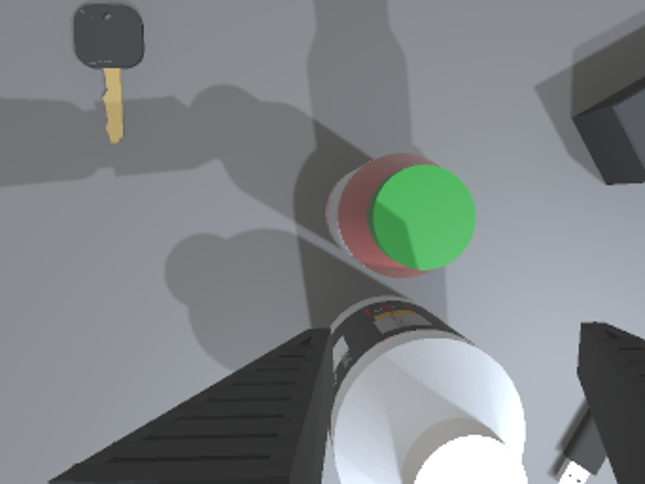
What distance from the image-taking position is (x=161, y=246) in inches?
10.76

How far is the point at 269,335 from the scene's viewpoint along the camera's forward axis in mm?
278

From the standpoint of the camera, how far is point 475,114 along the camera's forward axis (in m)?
0.278

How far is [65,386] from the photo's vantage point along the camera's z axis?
0.274m

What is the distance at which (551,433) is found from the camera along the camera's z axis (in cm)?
28.9

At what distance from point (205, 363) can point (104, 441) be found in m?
0.050

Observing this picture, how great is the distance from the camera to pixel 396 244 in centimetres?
17.0

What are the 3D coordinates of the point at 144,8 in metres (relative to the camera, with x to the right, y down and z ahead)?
(-0.076, -0.102, 0.267)

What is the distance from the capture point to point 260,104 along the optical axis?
10.70 inches

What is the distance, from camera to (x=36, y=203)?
269 mm

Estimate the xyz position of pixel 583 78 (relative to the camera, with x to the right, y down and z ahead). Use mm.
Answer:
(129, -81, 280)
